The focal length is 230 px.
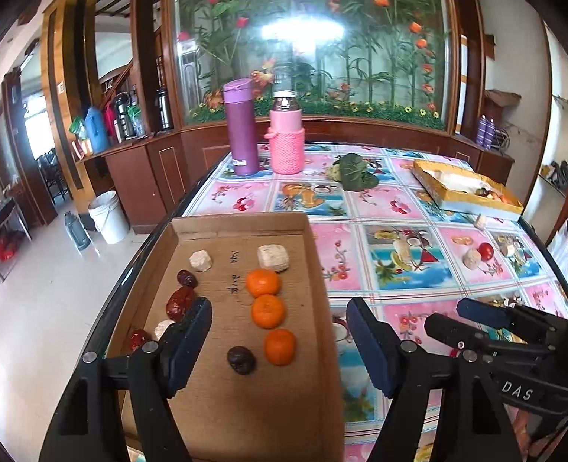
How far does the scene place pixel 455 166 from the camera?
1.591ft

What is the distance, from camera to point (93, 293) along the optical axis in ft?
3.628

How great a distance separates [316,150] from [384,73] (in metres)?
1.030

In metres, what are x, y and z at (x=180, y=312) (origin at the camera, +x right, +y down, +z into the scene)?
(-0.106, 0.083, 0.207)

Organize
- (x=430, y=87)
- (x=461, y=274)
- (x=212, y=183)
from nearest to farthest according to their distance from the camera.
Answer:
(x=461, y=274), (x=212, y=183), (x=430, y=87)

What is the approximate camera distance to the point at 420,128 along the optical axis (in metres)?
1.149

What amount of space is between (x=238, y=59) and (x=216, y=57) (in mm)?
142

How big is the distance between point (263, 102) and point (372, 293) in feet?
4.301

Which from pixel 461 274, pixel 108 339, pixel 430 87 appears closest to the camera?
pixel 108 339

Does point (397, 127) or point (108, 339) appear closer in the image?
point (108, 339)

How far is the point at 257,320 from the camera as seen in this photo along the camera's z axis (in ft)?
0.666

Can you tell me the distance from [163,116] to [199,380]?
1.632 meters

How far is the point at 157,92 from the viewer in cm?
117.7

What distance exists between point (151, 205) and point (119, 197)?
378 millimetres

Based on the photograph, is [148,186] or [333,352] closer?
[333,352]

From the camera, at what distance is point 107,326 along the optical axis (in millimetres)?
204

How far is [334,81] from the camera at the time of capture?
113.4cm

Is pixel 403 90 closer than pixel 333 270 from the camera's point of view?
No

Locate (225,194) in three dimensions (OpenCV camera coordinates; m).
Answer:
(-0.119, -0.074, 0.449)

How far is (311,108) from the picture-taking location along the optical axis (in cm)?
123.2

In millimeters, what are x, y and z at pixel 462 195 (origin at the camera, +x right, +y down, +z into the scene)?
(350, -72, 343)

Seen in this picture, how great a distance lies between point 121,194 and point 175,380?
181.7 cm

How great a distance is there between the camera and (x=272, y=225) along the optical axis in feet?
1.056
